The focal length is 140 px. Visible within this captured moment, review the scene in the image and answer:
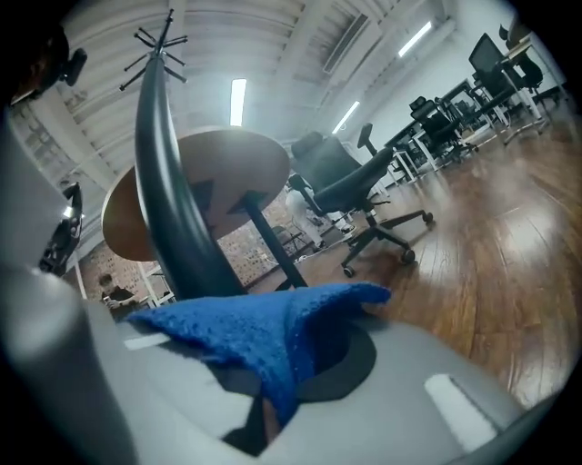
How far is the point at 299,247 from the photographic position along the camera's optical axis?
2.946 metres

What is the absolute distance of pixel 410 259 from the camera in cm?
52.2

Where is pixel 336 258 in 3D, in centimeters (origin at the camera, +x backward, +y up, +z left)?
(-130.0, -29.1, -41.0)

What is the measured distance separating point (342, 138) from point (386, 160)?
4822 millimetres

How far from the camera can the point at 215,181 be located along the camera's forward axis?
1.498ft

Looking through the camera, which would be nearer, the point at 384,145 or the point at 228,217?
the point at 228,217

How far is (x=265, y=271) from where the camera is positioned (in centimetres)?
256.6

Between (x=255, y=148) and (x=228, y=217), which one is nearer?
(x=255, y=148)

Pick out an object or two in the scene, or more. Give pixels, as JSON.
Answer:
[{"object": "blue cloth", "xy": [265, 341]}, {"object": "pole", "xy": [174, 210]}]

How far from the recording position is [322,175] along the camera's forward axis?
1.124 metres

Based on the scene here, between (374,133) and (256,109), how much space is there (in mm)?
3707

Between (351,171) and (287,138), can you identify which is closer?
(351,171)

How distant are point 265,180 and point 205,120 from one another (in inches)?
99.58

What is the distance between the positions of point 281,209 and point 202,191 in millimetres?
2699

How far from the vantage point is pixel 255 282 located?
241.5 cm

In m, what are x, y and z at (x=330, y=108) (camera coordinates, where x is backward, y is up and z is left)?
(-2.907, 3.215, -0.970)

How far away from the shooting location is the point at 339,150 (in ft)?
3.559

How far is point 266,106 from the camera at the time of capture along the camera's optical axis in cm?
226.6
